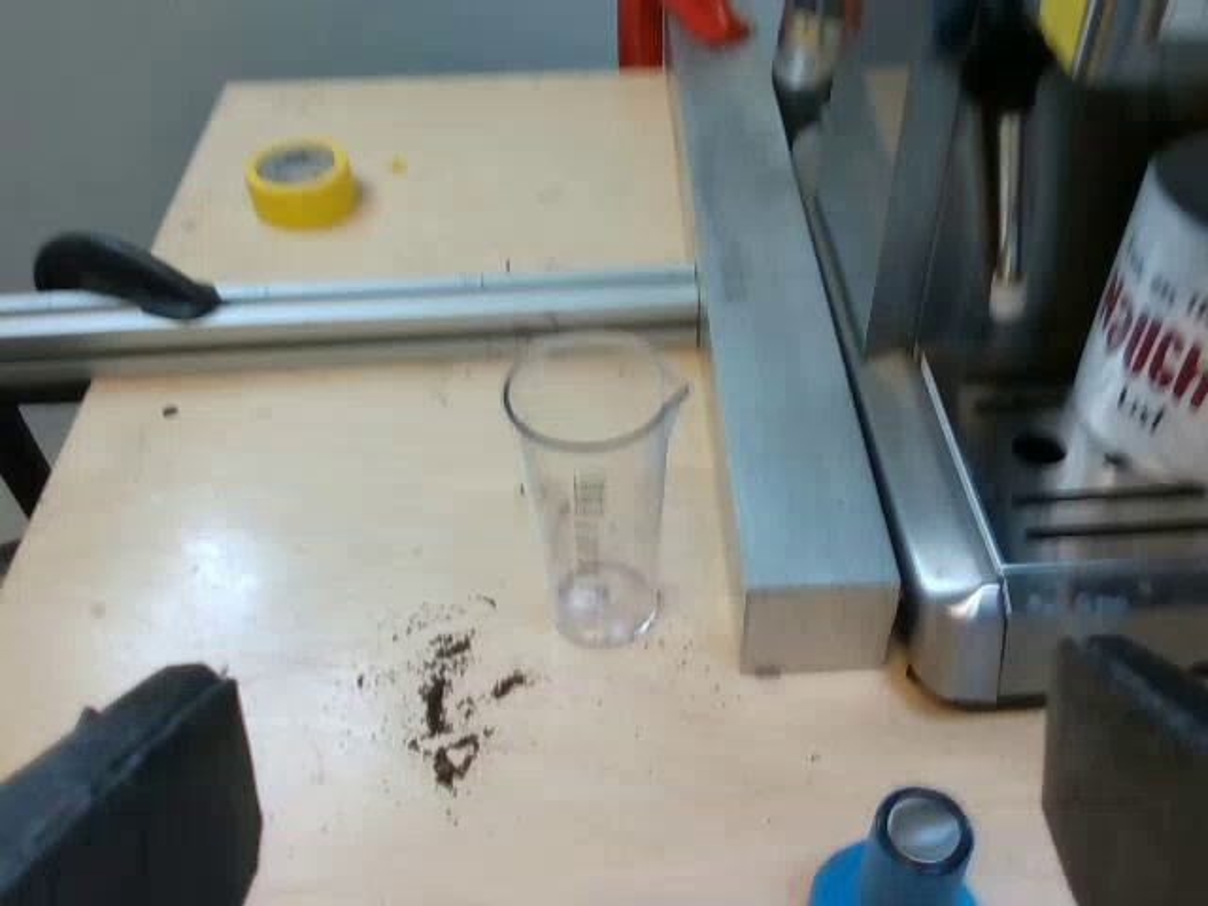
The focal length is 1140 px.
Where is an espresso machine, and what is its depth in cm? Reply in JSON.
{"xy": [954, 567], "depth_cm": 37.3}
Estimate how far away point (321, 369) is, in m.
0.539
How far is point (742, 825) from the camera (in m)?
0.372
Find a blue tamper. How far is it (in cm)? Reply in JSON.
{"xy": [916, 844], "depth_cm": 29.3}
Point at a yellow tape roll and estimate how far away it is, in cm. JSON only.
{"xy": [301, 182], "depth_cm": 61.1}
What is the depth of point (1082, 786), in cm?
10.9
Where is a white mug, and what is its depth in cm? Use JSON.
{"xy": [1156, 321], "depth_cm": 36.2}
